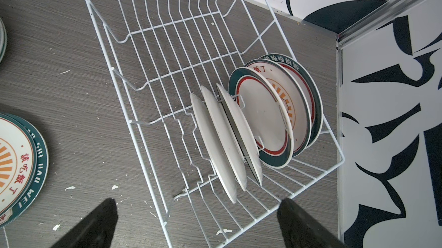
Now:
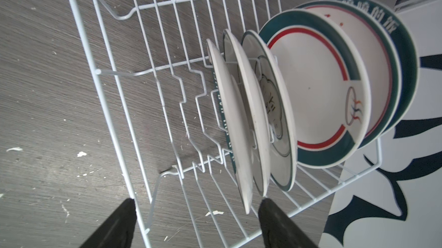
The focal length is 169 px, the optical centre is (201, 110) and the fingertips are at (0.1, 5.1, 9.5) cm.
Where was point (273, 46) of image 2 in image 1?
[239, 88]
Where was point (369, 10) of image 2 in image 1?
[284, 60]
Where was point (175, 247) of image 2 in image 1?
out of view
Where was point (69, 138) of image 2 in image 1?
[106, 176]
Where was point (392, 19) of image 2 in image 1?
[294, 63]
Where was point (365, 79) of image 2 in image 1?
[280, 101]
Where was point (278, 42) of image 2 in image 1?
[241, 85]
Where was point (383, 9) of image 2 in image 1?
[289, 59]
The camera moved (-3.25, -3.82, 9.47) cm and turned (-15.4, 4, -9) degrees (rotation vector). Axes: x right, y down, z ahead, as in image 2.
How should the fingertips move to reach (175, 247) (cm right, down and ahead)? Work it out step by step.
Match in image 1: out of view, so can't triangulate
Estimated depth ≈ 28.7 cm
Right of the camera ≈ -4.4 cm
Down from the camera ≈ 21.8 cm
From the fingertips = (right, down, depth) − fingertips = (-4.4, 21.8, 28.7) − (0.1, 5.1, 9.5) = (-4.5, 16.7, 19.2) cm
Would closing now pinch that exact spot? no
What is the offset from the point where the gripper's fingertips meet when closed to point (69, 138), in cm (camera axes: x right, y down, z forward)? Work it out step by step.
Match in image 1: (106, 176)
Lens distortion: small, but non-square pixels can throw off triangulation
Estimated depth ≈ 23.6 cm
Right of the camera ≈ -18.4 cm
Down from the camera ≈ 3.7 cm
From the fingertips = (right, down, depth) − fingertips = (-18.4, 3.7, 23.6) − (0.1, 5.1, 9.5) = (-18.5, -1.4, 14.1) cm
Would closing now pinch that exact spot? no
